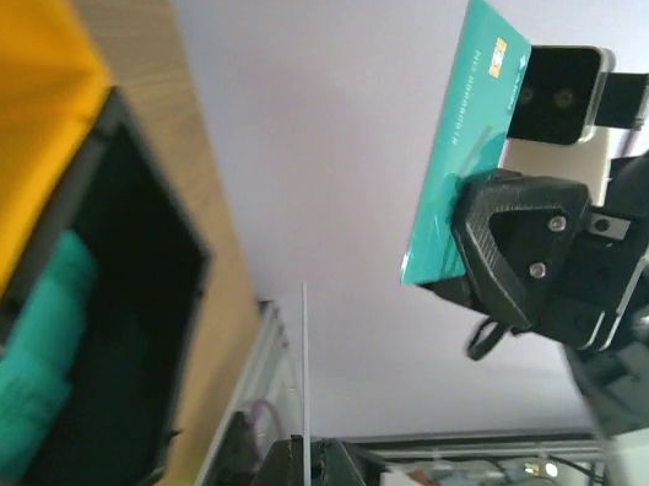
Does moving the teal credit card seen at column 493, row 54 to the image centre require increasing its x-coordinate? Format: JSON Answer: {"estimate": "no"}
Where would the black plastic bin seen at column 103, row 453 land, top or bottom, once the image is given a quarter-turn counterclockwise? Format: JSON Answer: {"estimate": "bottom"}
